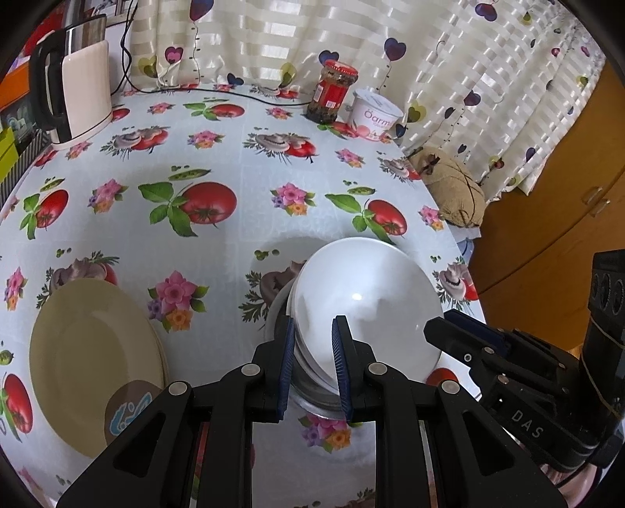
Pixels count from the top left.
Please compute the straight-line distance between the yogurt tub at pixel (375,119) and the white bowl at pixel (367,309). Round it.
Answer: approx. 0.41 meters
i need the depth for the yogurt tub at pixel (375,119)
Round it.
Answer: approx. 0.41 meters
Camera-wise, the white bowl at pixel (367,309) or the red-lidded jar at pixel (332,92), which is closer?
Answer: the white bowl
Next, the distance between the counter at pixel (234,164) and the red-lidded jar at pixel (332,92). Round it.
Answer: approx. 0.25 meters
